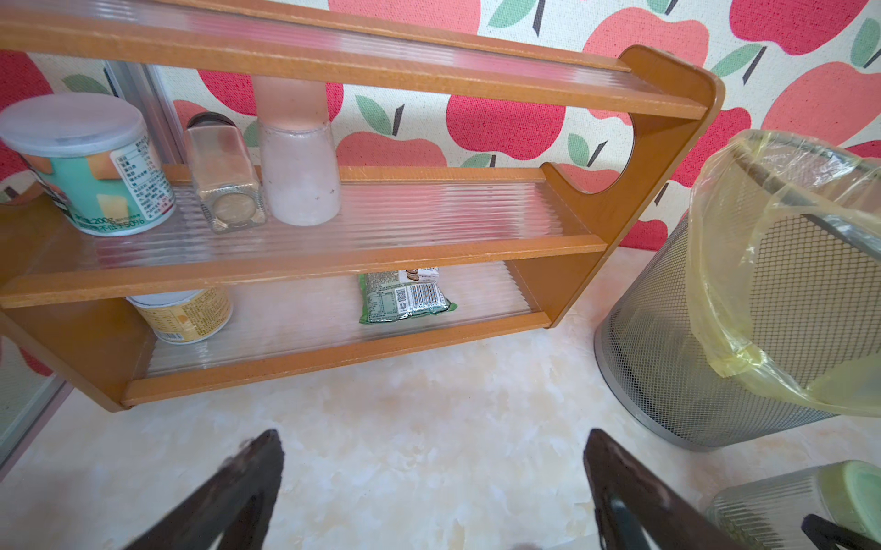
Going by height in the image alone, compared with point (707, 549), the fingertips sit higher.
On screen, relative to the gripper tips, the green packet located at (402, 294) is higher.
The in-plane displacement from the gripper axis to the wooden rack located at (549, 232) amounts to 12.5 cm to the right and 2.9 cm down.
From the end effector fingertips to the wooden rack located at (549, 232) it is 28.5 cm.
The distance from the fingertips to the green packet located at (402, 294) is 29.3 cm.
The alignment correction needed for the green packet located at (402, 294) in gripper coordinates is 4.1 cm to the left and 11.2 cm down.
